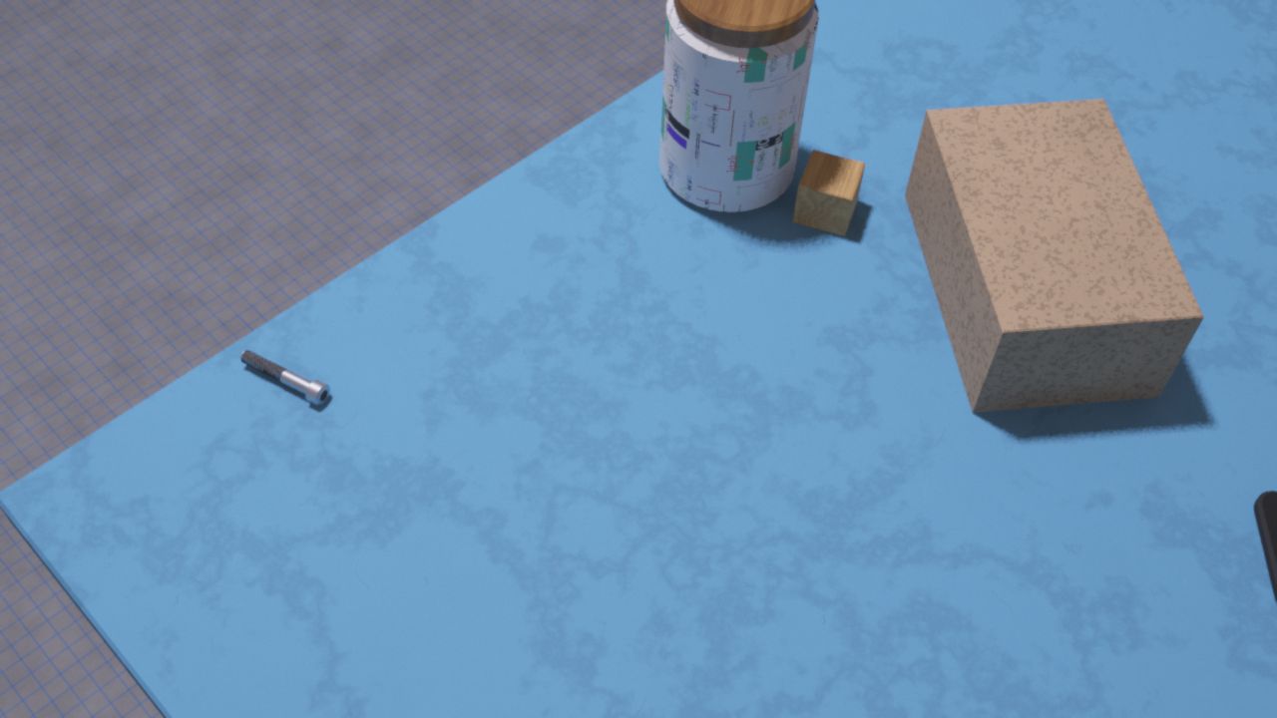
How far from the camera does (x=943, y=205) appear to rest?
77.2 centimetres

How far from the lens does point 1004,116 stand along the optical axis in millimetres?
786

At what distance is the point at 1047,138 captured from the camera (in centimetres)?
77.6

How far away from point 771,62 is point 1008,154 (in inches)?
5.73

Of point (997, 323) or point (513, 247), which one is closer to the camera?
point (997, 323)

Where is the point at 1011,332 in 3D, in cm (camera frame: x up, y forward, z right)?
(1.3, 69.3, 18.8)

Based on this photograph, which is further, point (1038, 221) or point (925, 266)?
point (925, 266)

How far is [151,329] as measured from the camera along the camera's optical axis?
6.313ft

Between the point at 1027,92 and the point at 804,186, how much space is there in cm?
20.2

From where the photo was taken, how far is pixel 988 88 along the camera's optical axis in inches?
35.72

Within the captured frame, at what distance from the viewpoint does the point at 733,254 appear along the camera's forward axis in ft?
2.673

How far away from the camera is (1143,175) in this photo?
86.2 cm

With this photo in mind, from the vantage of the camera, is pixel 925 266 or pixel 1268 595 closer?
pixel 1268 595

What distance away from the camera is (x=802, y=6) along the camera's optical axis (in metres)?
0.732

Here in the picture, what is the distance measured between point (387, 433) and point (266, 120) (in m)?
1.572

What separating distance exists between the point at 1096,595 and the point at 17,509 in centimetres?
54.7

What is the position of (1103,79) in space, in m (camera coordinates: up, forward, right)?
(0.186, 0.915, 0.310)

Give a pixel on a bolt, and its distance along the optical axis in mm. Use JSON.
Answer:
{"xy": [287, 377], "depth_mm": 742}
